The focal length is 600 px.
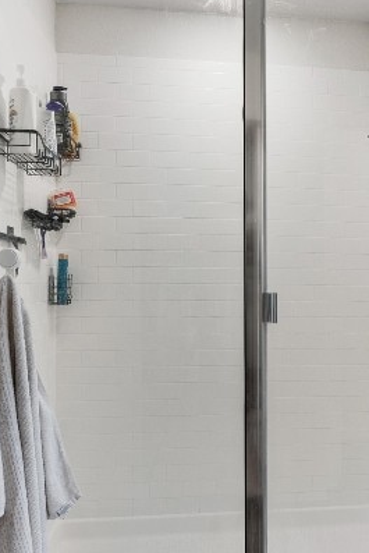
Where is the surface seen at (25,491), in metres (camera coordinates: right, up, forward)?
(-0.43, -0.59, 1.71)

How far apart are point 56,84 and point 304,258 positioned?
1.00 m

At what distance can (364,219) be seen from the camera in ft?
6.40

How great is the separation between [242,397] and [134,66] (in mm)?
1165

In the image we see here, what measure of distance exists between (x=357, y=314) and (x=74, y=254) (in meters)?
0.98

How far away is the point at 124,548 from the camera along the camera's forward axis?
208cm

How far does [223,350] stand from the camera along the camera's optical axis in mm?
1990

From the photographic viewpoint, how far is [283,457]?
1957mm

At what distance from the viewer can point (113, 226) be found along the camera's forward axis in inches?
79.6

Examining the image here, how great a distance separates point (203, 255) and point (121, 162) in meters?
0.42

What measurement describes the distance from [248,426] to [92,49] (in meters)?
1.36

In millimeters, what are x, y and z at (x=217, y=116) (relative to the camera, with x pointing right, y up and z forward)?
(113, 531, 1961)

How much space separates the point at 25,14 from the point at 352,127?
112 centimetres

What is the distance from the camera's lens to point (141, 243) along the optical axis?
6.63ft

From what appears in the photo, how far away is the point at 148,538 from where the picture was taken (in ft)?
6.82

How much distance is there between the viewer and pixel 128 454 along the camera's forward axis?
2086 millimetres

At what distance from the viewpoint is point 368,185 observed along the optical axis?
1.95m

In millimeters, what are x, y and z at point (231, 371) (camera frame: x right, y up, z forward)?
(160, -314, 1982)
